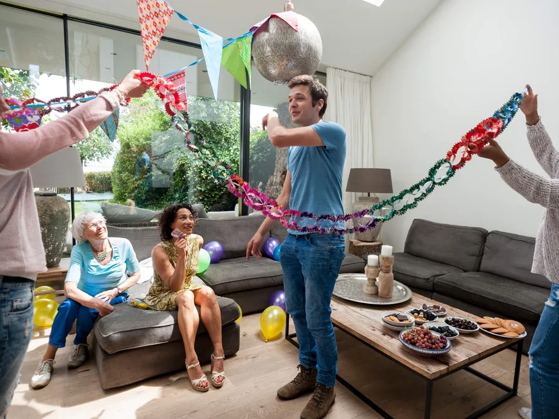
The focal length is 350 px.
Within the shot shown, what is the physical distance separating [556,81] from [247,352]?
11.5ft

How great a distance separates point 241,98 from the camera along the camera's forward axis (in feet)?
14.4

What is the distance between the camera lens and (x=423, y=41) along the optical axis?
14.0ft

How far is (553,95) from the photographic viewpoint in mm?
3163

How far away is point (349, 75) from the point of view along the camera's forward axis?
4.82 metres

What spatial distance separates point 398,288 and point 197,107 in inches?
116

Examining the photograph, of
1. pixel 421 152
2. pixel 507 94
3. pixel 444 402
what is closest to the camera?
pixel 444 402

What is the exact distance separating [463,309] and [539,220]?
1.15 meters

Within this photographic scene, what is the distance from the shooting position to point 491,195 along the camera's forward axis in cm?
364

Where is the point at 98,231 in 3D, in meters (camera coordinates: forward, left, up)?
(2.32, 1.18, -0.14)

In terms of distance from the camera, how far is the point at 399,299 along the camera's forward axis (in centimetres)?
251

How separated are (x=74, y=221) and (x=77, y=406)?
43.4 inches

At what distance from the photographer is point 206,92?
13.5ft

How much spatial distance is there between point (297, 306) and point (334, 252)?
410mm

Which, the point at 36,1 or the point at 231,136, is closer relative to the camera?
the point at 36,1

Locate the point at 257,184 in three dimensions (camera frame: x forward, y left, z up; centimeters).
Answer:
(450, 28, 31)

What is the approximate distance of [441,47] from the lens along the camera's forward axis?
406cm

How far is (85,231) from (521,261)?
136 inches

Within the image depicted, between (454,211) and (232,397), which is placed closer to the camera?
(232,397)

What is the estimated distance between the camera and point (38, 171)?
101 inches

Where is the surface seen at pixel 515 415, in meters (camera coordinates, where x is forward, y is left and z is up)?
(1.93, -1.29, -1.12)

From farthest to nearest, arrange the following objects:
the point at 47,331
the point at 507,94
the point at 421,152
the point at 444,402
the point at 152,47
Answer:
the point at 421,152 > the point at 507,94 > the point at 47,331 > the point at 444,402 > the point at 152,47
